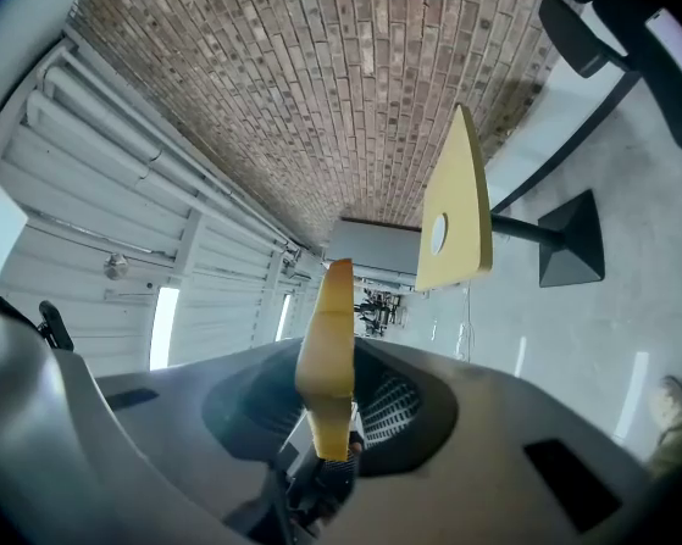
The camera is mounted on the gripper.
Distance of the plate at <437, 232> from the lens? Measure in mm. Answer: roughly 689 mm
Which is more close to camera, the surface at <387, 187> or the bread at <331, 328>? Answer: the bread at <331, 328>
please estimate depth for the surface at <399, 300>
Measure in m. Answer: roughly 5.105 m
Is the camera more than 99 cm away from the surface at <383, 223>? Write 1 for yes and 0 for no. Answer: 1
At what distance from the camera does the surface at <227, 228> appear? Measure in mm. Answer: roughly 2290 mm
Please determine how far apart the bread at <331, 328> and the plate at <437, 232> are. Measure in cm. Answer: roughly 73.2 cm
